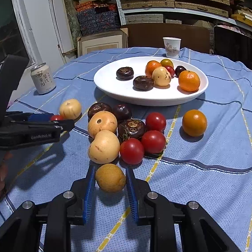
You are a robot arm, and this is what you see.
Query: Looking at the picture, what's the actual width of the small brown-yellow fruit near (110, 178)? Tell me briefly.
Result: Close to 0.024 m.
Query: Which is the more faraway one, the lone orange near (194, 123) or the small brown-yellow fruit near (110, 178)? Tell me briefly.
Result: The lone orange is more distant.
